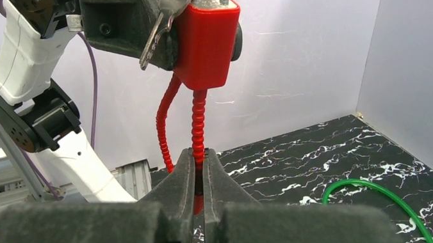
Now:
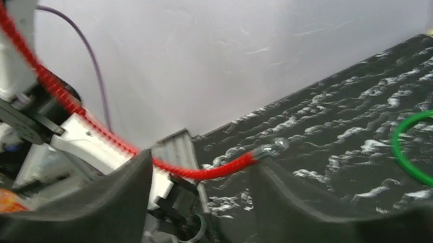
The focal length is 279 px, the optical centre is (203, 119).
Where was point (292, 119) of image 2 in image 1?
[245, 167]
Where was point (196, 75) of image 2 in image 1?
[168, 113]
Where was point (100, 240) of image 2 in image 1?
on the gripper
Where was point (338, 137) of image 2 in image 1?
[282, 190]
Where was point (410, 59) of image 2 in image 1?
[342, 133]
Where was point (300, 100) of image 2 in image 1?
[254, 151]
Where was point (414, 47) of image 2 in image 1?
[345, 124]
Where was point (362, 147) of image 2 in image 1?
[301, 201]
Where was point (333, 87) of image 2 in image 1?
[282, 146]
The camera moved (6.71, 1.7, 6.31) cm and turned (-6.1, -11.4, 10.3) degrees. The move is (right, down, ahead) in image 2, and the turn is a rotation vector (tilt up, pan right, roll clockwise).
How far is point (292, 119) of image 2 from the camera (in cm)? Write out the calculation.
In image 1: (245, 167)
Lens distortion: small
With the camera's turn undone = (245, 167) rotated by (6.1, 11.4, -10.3) degrees = (309, 125)
Disparity in x = 309 - 292 = 17 px
Pixels from centre = 309 - 203 = 106 px
Depth = (focal length · move right - pixels from centre · move ahead) / disparity = (279 · 6.71 - 106 · 6.31) / 17 = (1872.09 - 668.86) / 17 = 1203.23 / 17 = 70.8 cm
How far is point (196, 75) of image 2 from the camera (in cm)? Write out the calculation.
In image 1: (168, 113)
Lens distortion: small
With the camera's turn undone = (168, 113) rotated by (6.1, 11.4, -10.3) degrees = (220, 85)
Disparity in x = 220 - 196 = 24 px
Pixels from centre = 220 - 203 = 17 px
Depth = (focal length · move right - pixels from centre · move ahead) / disparity = (279 · 6.71 - 17 · 6.31) / 24 = (1872.09 - 107.27) / 24 = 1764.82 / 24 = 73.5 cm
